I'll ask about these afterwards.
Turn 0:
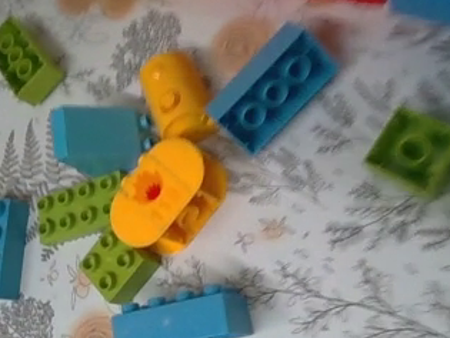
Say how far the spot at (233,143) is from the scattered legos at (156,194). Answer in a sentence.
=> From the spot at (233,143) to the scattered legos at (156,194) it is 55 mm.
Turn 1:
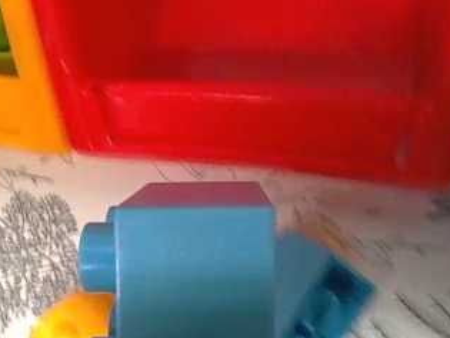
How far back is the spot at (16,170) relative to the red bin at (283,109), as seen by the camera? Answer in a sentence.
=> The depth gap between the red bin at (283,109) and the farther spot at (16,170) is 61 mm.
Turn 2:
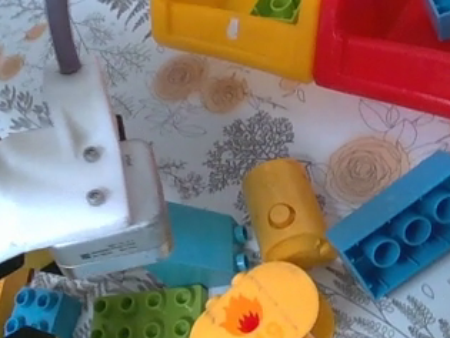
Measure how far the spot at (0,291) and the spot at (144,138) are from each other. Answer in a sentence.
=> A string stretched from the spot at (0,291) to the spot at (144,138) would measure 129 mm.
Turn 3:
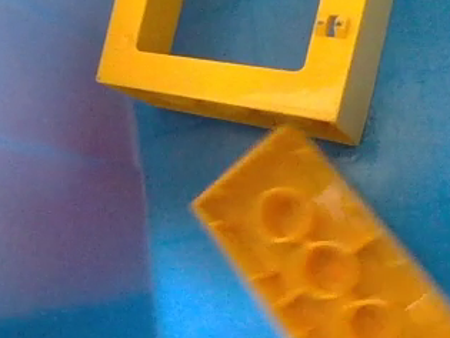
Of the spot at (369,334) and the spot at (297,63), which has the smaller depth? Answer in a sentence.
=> Between the spot at (369,334) and the spot at (297,63), the one more in the foreground is the spot at (369,334).
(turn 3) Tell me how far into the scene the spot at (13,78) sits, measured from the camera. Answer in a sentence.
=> The z-distance from the camera to the spot at (13,78) is 127 mm.
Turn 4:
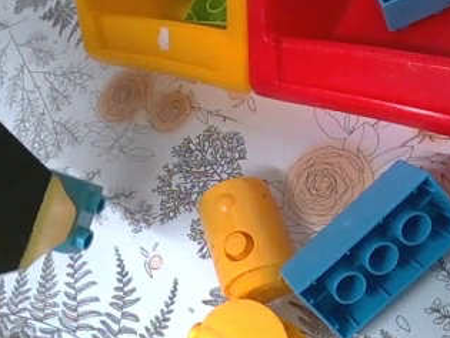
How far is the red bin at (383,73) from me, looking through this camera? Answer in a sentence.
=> Relative to the camera, the red bin at (383,73) sits at a depth of 223 mm.
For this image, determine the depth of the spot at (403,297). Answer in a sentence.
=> Relative to the camera, the spot at (403,297) sits at a depth of 221 mm.
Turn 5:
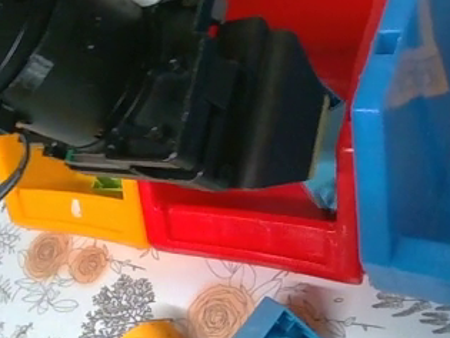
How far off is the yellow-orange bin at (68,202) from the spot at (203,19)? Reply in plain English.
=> Straight-line distance, the spot at (203,19) to the yellow-orange bin at (68,202): 198 mm.
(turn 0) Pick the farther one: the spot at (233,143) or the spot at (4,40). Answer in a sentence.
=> Ranking the spot at (233,143) and the spot at (4,40) by depth, the farther comes out as the spot at (4,40).
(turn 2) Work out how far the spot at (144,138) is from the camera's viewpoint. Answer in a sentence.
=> The depth of the spot at (144,138) is 361 mm.
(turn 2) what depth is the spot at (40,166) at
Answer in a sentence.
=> The z-distance from the camera to the spot at (40,166) is 187 mm.
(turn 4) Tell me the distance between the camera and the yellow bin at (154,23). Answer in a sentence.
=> The camera sees the yellow bin at (154,23) at a depth of 290 mm.
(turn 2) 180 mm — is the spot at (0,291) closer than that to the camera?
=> no
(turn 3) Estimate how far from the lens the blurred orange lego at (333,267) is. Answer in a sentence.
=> The distance from the camera to the blurred orange lego at (333,267) is 128 mm.
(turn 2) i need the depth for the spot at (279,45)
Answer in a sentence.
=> Seen from the camera, the spot at (279,45) lies at a depth of 304 mm.
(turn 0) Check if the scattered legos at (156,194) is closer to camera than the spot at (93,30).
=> yes
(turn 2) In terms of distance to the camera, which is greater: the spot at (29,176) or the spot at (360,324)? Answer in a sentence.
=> In terms of distance to the camera, between the spot at (29,176) and the spot at (360,324) the larger belongs to the spot at (360,324).
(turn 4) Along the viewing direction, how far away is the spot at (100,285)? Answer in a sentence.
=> The camera's distance to the spot at (100,285) comes out to 285 mm.
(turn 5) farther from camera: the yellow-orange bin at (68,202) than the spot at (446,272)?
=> yes
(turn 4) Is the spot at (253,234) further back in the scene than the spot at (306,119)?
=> no
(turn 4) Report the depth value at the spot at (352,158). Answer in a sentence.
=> Measured from the camera, the spot at (352,158) is 258 mm away.
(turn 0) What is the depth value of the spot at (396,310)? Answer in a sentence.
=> Along the camera's viewing axis, the spot at (396,310) is 260 mm out.
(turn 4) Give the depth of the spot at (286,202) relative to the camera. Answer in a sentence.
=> The spot at (286,202) lies at roughly 262 mm from the camera.
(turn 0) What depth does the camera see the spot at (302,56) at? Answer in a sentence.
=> The distance between the lens and the spot at (302,56) is 286 mm.
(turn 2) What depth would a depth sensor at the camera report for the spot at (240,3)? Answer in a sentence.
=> The spot at (240,3) is at a depth of 389 mm.
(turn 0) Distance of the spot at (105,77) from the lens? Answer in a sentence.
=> The camera sees the spot at (105,77) at a depth of 368 mm.
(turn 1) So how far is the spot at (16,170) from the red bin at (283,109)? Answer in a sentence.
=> distance from the spot at (16,170) to the red bin at (283,109) is roughly 120 mm
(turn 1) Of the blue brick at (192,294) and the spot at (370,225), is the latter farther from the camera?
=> yes
